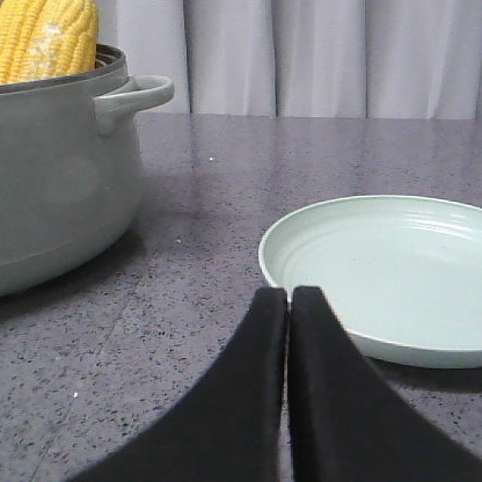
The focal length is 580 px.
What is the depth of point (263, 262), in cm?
35.5
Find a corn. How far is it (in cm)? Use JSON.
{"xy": [8, 38], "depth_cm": 43.7}
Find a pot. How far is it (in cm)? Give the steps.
Pixel: (31, 163)
Endpoints: (15, 84), (66, 270)
Apparent span = √((66 - 15)² + (270 - 84)²) = 193 px
Physical span ≈ 11.9 cm
Distance = focal length × physical span / apparent span = 580 × 11.9 / 193 = 35.8 cm
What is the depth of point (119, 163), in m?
0.388
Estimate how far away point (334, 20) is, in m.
0.783
